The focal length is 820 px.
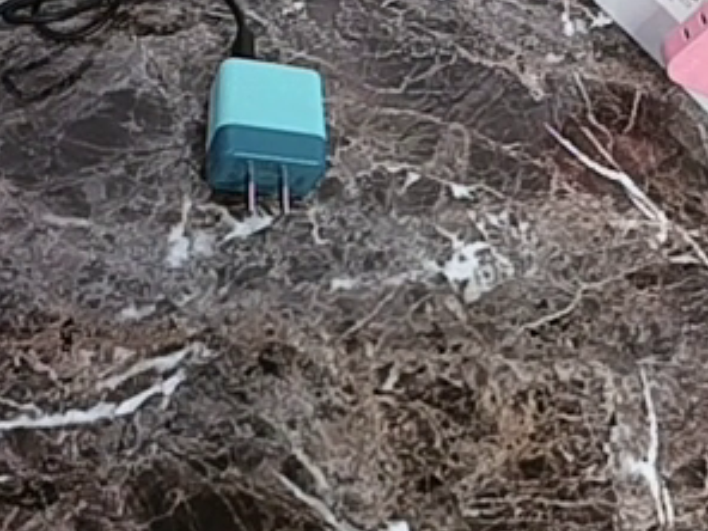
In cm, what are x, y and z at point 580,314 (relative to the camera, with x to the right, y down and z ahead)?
(9.8, 2.1, 34.8)

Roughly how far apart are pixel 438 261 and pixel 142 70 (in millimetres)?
141

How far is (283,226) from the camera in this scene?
0.31 metres

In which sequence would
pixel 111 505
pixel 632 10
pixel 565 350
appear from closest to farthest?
pixel 111 505 → pixel 565 350 → pixel 632 10

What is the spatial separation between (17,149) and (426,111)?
0.17 metres

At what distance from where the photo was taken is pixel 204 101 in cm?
31.8

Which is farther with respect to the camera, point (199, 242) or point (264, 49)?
point (264, 49)

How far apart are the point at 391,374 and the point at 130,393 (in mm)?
96

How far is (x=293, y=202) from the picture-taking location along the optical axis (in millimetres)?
316

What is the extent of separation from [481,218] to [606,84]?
0.13m

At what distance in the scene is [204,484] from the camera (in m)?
0.26

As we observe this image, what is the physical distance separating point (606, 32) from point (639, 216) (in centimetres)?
11.6

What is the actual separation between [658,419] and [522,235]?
4.04 inches

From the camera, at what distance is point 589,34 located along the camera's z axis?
0.42 metres

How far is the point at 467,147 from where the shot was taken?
1.178 ft

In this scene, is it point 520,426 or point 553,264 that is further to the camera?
point 553,264

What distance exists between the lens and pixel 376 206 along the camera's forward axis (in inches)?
12.95

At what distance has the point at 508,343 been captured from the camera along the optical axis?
32.8 centimetres

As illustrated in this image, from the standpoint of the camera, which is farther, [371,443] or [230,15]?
[230,15]

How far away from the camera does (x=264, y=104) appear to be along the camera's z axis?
29.6 cm

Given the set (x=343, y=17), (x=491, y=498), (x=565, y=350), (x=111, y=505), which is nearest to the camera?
(x=111, y=505)

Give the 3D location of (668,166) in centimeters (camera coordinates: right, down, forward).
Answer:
(16.4, -5.4, 40.8)

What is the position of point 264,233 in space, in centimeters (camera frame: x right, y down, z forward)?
(-3.3, -1.2, 30.6)
